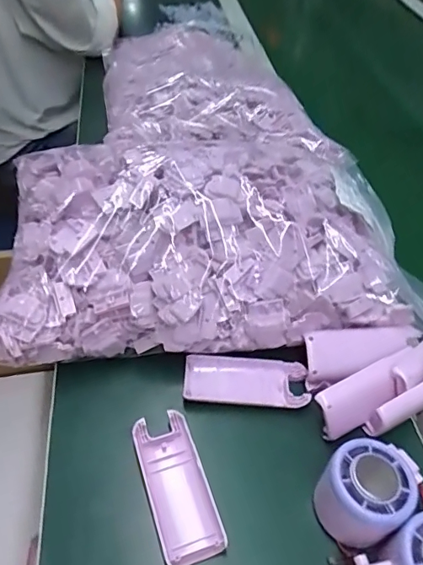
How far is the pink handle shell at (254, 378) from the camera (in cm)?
41.0
